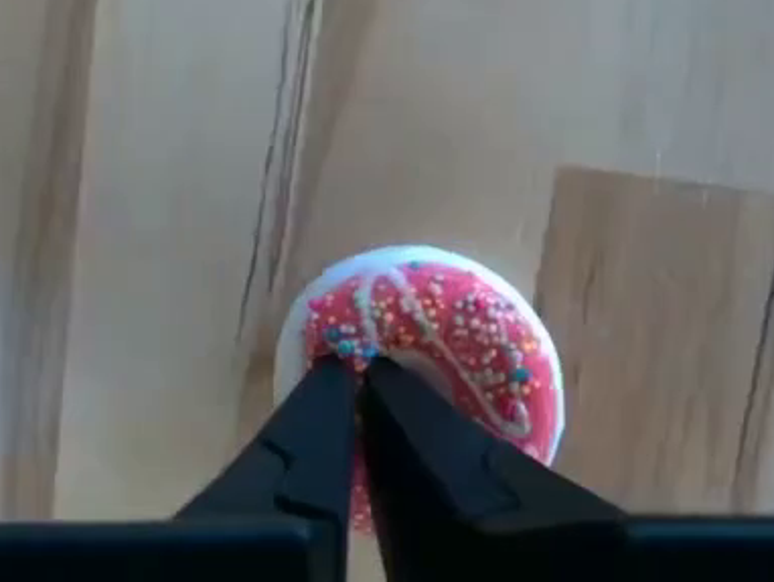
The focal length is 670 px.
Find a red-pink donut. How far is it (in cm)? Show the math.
Position in the image: (408, 305)
Edges: (291, 310), (560, 371)
Span in pixels = √((560 - 291)² + (371 - 310)²) = 276 px
Physical span ≈ 4.2 cm
Depth = focal length · physical span / span in pixels = 670 · 4.2 / 276 = 10.2 cm
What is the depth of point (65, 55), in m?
0.130
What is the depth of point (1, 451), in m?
0.143
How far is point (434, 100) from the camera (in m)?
0.117
